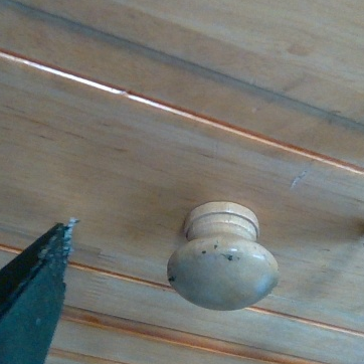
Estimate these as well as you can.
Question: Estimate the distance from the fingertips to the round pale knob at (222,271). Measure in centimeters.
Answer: 1.5 cm

